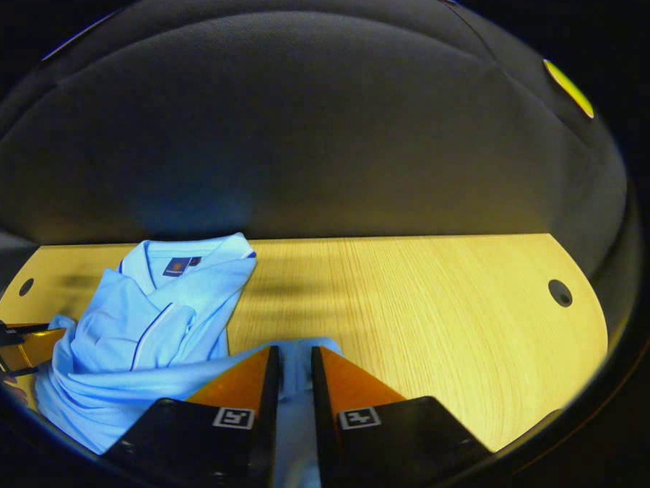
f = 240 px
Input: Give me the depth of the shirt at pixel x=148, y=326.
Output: I'd say 0.138m.
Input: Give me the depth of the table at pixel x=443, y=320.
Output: I'd say 0.171m.
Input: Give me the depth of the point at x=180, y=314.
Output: I'd say 0.154m.
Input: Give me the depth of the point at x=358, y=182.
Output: I'd say 0.192m.
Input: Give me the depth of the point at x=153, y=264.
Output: I'd say 0.210m.
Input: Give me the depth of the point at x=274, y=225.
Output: I'd say 0.232m.
